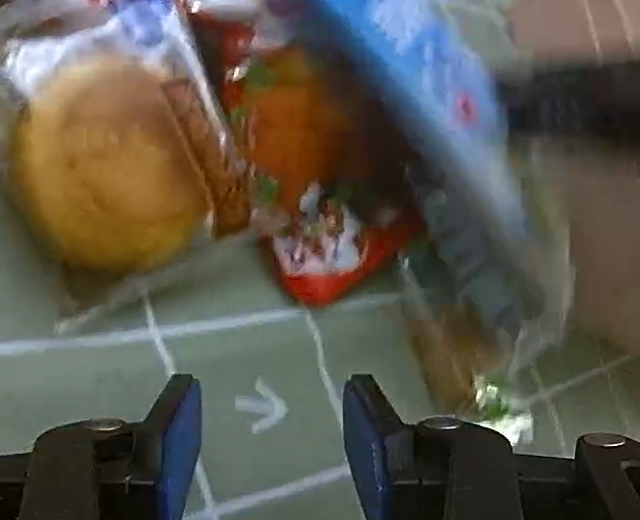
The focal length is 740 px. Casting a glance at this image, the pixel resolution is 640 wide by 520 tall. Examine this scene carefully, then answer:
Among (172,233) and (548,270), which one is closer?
(172,233)

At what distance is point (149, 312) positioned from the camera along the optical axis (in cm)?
18.2

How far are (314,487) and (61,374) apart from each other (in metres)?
0.07

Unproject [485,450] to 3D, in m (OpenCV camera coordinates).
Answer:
(0.023, 0.026, 0.096)

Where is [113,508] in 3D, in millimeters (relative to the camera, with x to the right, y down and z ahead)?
(-28, 34, 94)

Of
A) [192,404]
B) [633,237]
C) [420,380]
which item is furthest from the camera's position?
[633,237]

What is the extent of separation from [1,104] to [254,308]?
0.09m

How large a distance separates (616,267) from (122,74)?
8.28 inches

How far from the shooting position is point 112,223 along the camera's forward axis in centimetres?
16.7

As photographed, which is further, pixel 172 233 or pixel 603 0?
pixel 603 0

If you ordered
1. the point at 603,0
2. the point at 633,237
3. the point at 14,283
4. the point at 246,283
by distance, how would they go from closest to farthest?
the point at 14,283 < the point at 246,283 < the point at 633,237 < the point at 603,0

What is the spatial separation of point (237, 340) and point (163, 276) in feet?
0.09

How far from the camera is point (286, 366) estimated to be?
20.2cm

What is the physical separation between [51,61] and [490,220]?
0.14m

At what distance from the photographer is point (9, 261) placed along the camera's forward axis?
0.536ft

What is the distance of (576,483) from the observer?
0.09 metres

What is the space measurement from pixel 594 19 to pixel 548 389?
187 millimetres

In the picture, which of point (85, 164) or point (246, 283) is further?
point (246, 283)

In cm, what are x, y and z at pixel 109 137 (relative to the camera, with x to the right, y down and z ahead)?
(-5.0, -2.9, 16.8)

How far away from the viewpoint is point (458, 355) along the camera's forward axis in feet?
0.77

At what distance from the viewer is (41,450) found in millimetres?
89

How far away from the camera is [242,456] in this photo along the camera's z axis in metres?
0.18

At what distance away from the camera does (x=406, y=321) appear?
240 mm
